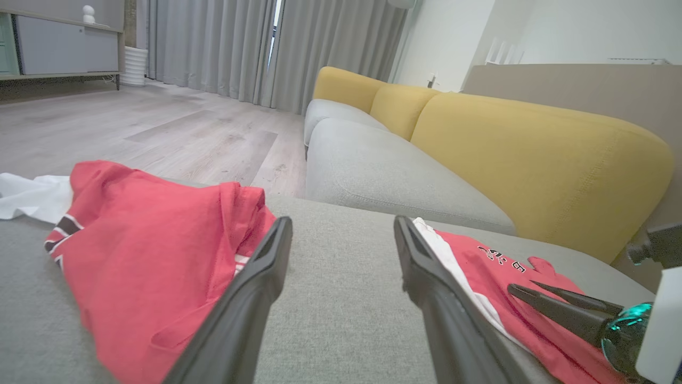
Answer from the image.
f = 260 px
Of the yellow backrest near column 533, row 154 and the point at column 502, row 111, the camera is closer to the yellow backrest near column 533, row 154.
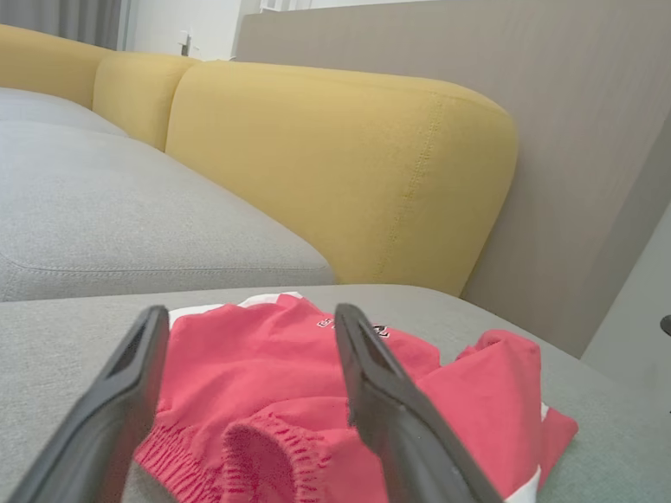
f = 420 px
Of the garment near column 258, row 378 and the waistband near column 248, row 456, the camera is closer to the waistband.
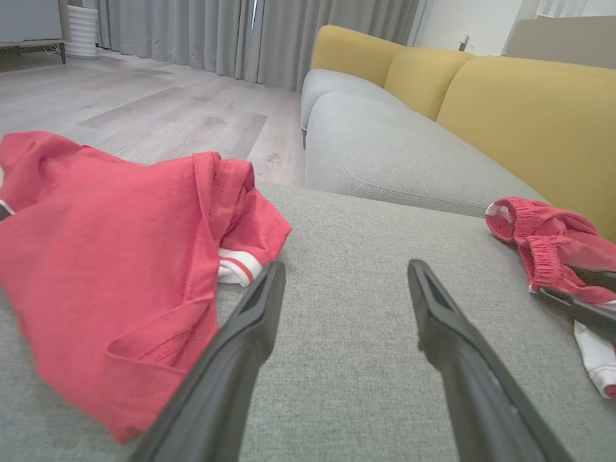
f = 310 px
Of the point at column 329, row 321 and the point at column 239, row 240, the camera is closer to the point at column 329, row 321.
